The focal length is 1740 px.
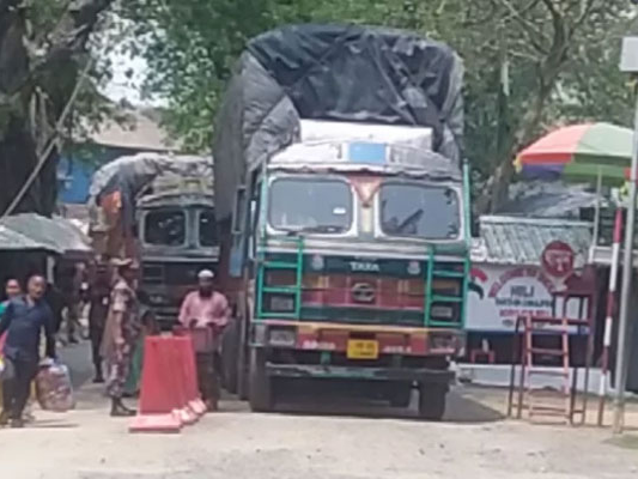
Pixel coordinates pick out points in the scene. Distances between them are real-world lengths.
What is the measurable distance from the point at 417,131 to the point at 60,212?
99.8 ft

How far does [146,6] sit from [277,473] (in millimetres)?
17486

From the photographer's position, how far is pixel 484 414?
70.4ft

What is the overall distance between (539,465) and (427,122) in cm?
622

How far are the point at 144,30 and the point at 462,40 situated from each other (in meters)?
6.32

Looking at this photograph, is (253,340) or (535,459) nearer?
(535,459)

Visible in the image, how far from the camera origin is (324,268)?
18820mm

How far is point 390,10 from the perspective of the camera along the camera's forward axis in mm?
32104

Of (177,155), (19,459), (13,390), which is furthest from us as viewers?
(177,155)

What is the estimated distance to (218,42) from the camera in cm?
2784

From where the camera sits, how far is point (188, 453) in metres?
15.0

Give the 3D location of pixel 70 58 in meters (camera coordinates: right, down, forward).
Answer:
(-3.70, -2.70, 25.72)

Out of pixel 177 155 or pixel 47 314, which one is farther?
pixel 177 155

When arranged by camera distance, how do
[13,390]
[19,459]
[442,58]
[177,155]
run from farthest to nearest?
[177,155], [442,58], [13,390], [19,459]

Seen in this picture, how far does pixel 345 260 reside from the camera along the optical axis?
18.8 meters

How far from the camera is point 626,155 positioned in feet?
69.4

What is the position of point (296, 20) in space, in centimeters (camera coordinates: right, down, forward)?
(-39, -378, 3000)

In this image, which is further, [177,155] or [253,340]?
[177,155]

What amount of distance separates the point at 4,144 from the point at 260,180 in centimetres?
874

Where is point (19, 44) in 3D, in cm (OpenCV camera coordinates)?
(-455, -296, 2632)

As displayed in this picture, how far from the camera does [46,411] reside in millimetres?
20086

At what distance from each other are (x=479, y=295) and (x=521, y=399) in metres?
6.01

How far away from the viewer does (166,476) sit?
44.2 ft
